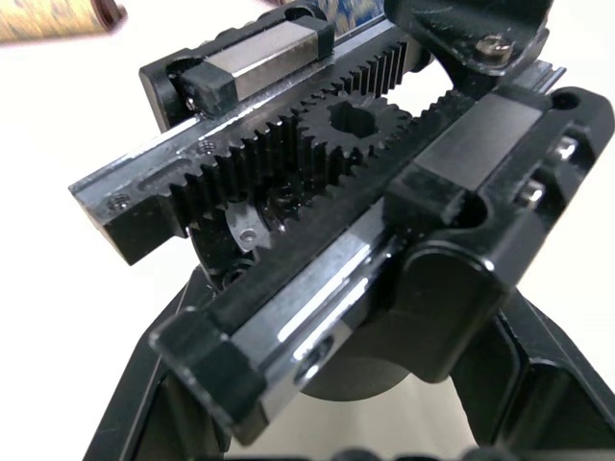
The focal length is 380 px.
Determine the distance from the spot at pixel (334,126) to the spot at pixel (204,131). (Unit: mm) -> Straight line: 24 mm.
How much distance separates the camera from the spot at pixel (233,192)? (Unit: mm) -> Close to 67 mm.
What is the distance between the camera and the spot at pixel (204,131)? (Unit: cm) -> It's 6.5 cm away.
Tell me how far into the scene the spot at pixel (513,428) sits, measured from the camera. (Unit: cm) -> It's roughly 6.3 cm from the lens.
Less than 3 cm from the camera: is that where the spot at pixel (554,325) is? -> No
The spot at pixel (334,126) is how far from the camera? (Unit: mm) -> It's 71 mm away.
